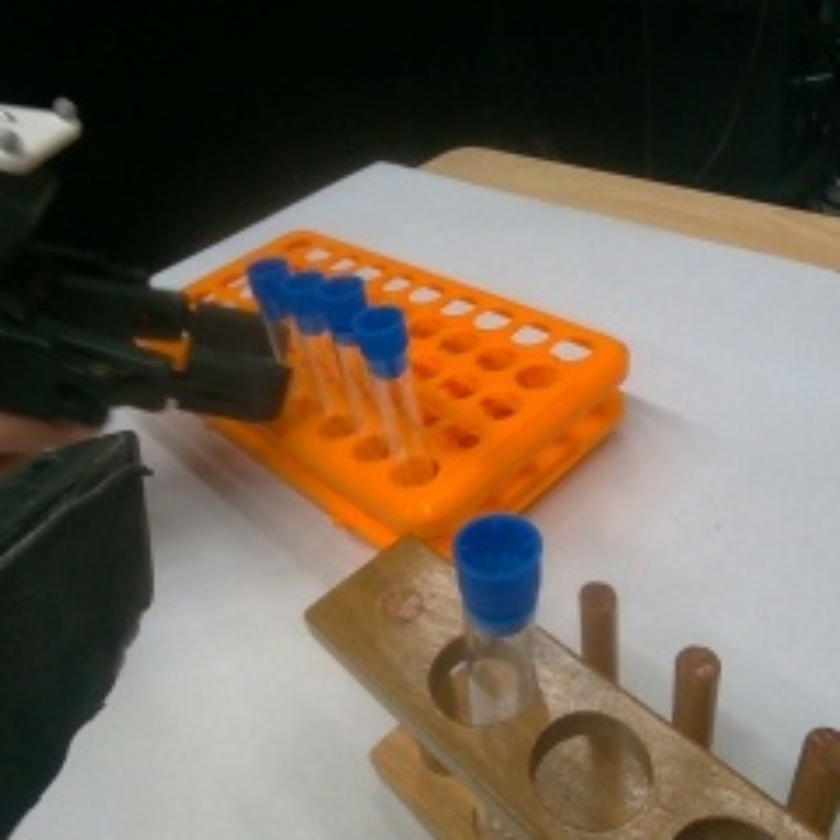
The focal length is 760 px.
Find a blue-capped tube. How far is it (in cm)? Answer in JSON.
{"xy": [383, 334], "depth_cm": 22.7}
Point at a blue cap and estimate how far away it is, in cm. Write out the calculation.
Pixel: (498, 544)
Endpoints: (497, 516), (497, 635)
Apparent size = 635 − 516 = 119 px
Real size ≈ 2.2 cm
Depth = focal length × real size ÷ apparent size = 760 × 2.2 ÷ 119 = 14.1 cm
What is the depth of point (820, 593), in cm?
26.1
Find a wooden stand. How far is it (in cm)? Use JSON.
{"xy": [582, 771], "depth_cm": 15.2}
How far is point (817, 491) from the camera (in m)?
0.296
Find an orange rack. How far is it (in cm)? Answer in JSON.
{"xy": [519, 376], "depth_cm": 30.9}
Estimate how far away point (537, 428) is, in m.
0.284
